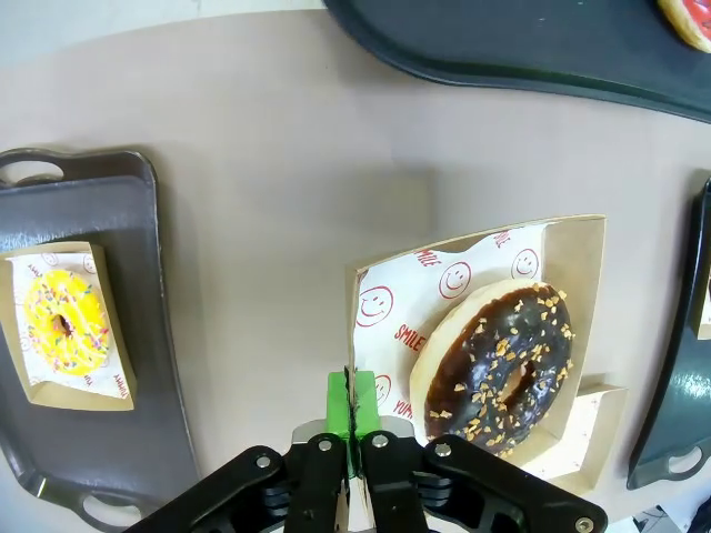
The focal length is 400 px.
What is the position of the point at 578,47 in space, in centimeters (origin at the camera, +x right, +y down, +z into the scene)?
(19.0, -19.1, 26.6)

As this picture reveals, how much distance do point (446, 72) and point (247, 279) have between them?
0.217 m

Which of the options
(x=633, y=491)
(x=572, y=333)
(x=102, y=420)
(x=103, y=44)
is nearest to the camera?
(x=572, y=333)

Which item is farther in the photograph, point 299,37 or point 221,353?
point 221,353

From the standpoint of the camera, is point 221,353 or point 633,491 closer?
point 221,353

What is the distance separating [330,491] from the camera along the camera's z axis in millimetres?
81

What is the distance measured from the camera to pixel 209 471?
1.139ft

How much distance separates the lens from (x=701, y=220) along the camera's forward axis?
0.921 ft

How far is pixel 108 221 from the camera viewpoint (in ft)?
0.927

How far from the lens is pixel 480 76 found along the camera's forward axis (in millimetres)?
270

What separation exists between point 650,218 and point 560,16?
0.202 meters

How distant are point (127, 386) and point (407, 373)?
0.836ft

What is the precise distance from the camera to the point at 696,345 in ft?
1.107

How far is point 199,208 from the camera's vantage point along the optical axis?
0.287 m

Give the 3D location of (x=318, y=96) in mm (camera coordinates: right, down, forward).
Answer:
(-26, -128, 272)

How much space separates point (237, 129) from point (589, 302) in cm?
25.6

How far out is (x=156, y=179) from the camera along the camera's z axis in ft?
0.885

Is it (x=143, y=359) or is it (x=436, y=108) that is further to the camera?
(x=143, y=359)

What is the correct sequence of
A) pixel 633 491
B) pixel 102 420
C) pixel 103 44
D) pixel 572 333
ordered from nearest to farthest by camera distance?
pixel 572 333, pixel 103 44, pixel 102 420, pixel 633 491

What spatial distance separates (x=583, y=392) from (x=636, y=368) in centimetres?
7.5

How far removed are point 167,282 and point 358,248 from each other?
155 millimetres

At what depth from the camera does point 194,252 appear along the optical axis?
0.295 m

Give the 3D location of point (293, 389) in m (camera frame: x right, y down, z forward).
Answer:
(-0.051, 0.099, 0.327)
